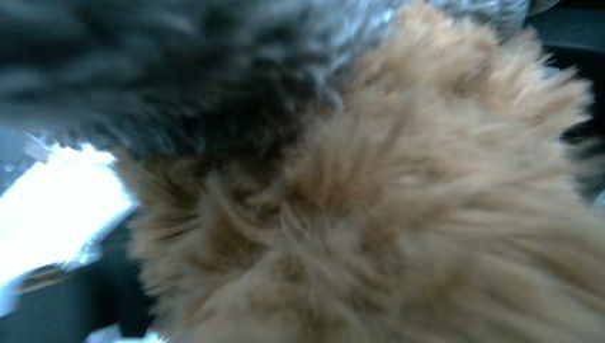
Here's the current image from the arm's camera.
As far as I can tell, the spot at pixel x=77, y=240 is 323 mm from the camera.
As far as I can tell, the spot at pixel x=564, y=26 is 325 mm from the camera.
As far as I can tell, the spot at pixel x=572, y=43 is 306 mm from the camera.
As far as I can tell, the spot at pixel x=561, y=60 is 314 mm from the camera.
